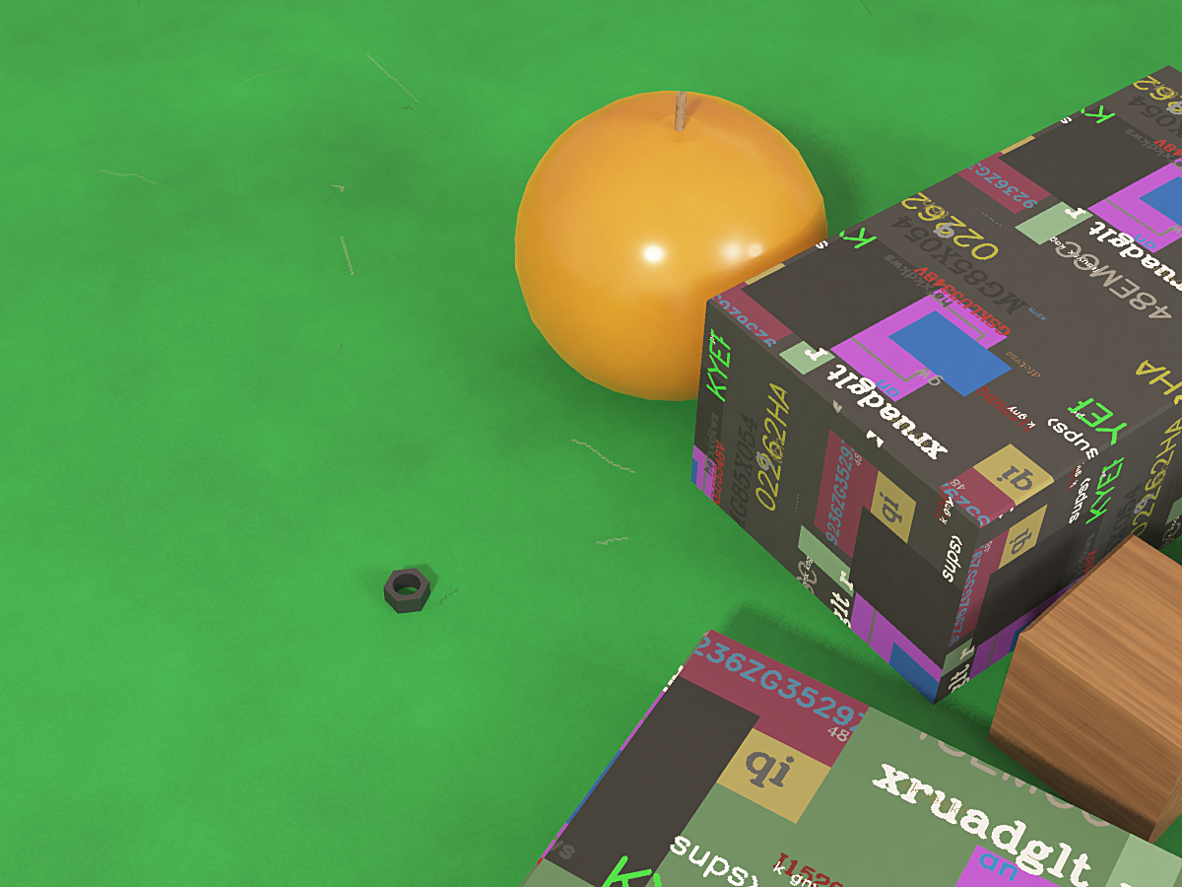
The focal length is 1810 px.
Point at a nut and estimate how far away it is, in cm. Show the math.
Location: (403, 581)
Opposite edges: (385, 593), (430, 588)
Size in the image = √((430 − 385)² + (593 − 588)²) = 45 px
Physical size ≈ 1.1 cm
Distance from the camera = focal length × physical size / size in the image = 1810 × 1.1 / 45 = 44.2 cm
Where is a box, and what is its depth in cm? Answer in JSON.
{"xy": [964, 390], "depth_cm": 40.1}
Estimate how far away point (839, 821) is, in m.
0.366
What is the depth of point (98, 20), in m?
0.608
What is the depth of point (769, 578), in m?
0.445
